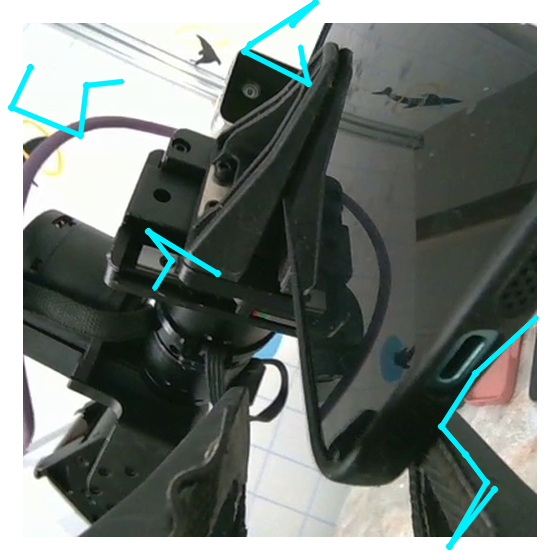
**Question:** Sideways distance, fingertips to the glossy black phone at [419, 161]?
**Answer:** 14 millimetres right.

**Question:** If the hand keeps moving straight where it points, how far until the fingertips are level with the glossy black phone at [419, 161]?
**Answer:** 11 millimetres.

